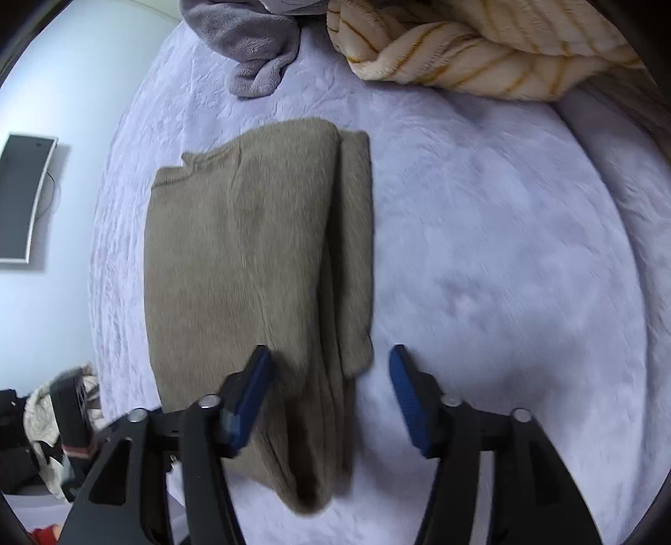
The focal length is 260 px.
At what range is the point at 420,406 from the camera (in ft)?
0.25

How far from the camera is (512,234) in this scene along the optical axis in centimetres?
10.5

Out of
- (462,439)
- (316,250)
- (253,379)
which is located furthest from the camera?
(316,250)

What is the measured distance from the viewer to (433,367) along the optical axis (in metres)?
0.11

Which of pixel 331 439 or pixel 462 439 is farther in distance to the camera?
pixel 331 439

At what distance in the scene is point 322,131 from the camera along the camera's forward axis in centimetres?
12.9

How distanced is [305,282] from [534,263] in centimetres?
11.8

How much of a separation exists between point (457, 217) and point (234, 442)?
0.14 metres

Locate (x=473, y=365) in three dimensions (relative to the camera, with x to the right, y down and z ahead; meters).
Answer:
(0.068, 0.039, 0.107)

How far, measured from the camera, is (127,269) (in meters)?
0.24

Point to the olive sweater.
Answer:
(252, 268)

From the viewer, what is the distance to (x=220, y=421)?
0.228ft

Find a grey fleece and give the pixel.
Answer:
(256, 46)

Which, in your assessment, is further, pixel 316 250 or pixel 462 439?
pixel 316 250

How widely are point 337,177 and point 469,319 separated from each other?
0.10 metres

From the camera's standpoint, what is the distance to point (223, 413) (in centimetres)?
7.1

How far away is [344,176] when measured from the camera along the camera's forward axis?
134 mm

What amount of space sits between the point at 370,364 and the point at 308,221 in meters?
0.08

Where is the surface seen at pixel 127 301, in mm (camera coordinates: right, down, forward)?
(-249, 19, 240)
